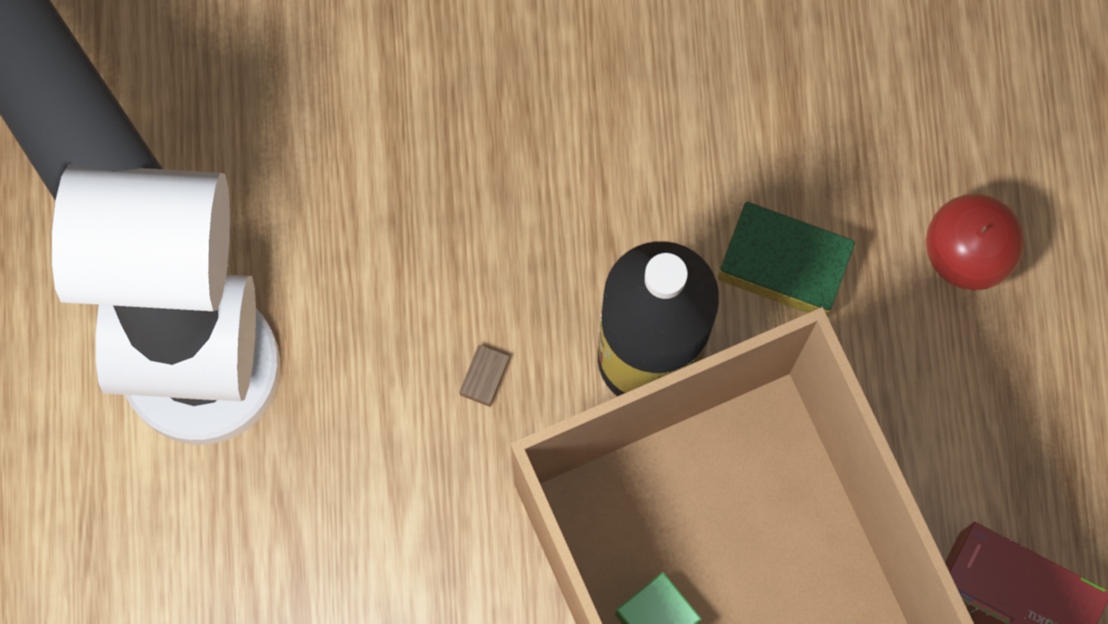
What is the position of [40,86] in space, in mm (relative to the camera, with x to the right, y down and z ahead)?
(-373, -164, 1750)

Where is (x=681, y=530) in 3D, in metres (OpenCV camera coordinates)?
(0.107, 0.183, 2.017)

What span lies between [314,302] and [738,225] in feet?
1.21

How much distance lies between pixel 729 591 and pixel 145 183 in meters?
0.62

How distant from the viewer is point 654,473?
6.650 feet

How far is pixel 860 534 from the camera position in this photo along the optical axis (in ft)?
6.62

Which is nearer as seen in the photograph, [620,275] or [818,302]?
[620,275]

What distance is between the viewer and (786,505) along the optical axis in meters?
2.02

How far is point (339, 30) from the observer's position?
2113 mm

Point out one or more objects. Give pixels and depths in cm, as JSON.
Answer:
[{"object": "bottle", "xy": [654, 314], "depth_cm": 178.1}]

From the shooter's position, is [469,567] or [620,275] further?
[469,567]

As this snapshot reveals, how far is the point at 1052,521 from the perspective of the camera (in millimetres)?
2022

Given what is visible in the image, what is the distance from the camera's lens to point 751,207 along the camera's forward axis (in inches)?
80.24

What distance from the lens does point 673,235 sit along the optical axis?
6.804 feet

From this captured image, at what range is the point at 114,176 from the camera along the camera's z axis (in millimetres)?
1709

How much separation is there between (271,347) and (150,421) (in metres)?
0.12

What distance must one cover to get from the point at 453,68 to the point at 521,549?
16.77 inches
